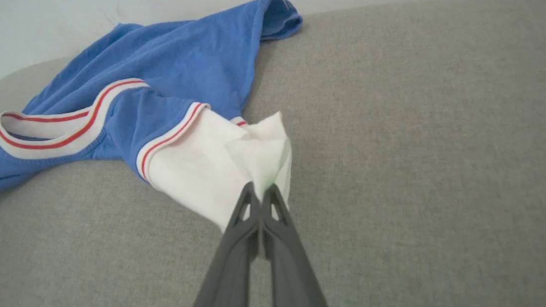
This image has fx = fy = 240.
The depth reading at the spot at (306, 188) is 17.3 centimetres.
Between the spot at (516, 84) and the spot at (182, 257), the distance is 28.2 centimetres.
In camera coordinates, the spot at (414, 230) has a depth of 14.8 centimetres.
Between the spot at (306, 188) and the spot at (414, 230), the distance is 6.9 centimetres.
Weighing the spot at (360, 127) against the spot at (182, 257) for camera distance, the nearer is the spot at (182, 257).
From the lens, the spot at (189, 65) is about 26.1 centimetres away.
